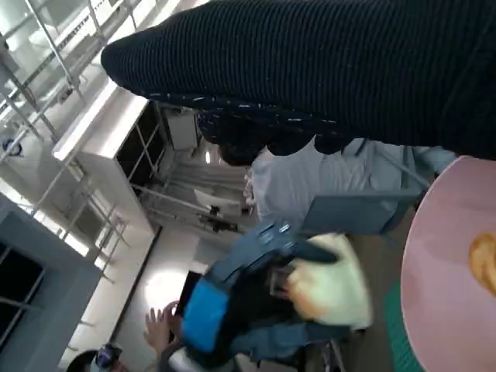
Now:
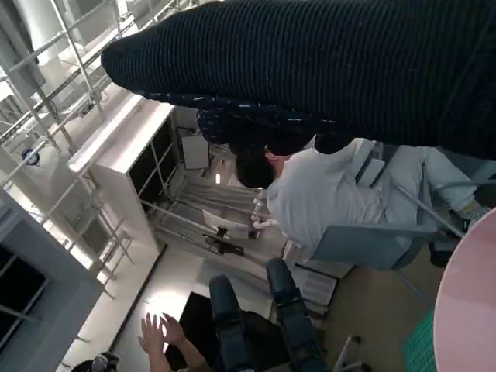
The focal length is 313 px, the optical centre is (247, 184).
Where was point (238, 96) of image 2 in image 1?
on the gripper
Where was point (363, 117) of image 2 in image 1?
on the gripper
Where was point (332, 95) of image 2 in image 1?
on the gripper
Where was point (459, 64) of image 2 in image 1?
on the gripper
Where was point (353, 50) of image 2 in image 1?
on the gripper
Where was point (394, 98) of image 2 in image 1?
on the gripper
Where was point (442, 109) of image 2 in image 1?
on the gripper
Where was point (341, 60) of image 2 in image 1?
on the gripper
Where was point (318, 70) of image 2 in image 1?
on the gripper
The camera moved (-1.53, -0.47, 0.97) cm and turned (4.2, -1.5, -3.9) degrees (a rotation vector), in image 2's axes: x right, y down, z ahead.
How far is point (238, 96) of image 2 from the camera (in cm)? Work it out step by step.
Match in image 1: it moves with the camera, so can't triangulate
Estimated depth ≈ 7.3 cm
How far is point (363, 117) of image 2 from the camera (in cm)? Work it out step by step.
Match in image 1: it moves with the camera, so can't triangulate
Estimated depth ≈ 6.5 cm
